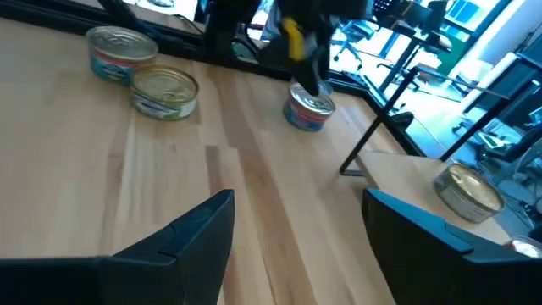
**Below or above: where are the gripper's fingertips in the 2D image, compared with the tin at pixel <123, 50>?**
below

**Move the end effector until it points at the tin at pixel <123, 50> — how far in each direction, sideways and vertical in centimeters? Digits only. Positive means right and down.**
[-21.6, -5.6]

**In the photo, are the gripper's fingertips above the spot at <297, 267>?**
yes

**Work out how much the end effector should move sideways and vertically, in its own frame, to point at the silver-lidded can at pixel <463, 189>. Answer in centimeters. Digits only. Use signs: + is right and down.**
[+23.9, +11.8]

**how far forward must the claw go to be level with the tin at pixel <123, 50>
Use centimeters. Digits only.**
29.3

